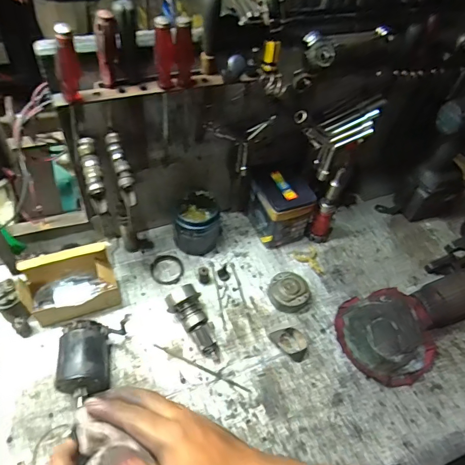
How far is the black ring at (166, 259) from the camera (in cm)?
77.4
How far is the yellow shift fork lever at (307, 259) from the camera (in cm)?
80.7
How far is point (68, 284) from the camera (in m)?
0.630
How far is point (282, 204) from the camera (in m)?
0.763
